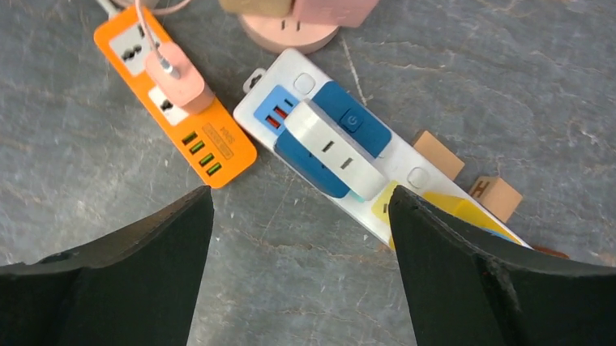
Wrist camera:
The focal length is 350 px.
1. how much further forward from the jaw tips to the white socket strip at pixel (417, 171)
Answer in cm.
9.6cm along the approach axis.
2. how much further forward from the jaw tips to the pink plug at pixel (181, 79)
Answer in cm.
10.6cm along the approach axis.
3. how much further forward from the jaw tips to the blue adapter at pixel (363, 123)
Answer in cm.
8.2cm along the approach axis.
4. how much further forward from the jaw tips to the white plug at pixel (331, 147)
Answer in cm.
3.4cm along the approach axis.
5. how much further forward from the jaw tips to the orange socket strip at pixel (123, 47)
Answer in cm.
15.6cm along the approach axis.
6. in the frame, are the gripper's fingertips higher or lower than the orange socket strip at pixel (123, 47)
The gripper's fingertips are lower in the frame.
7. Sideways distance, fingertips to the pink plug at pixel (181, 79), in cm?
Just about 8.2cm to the left.
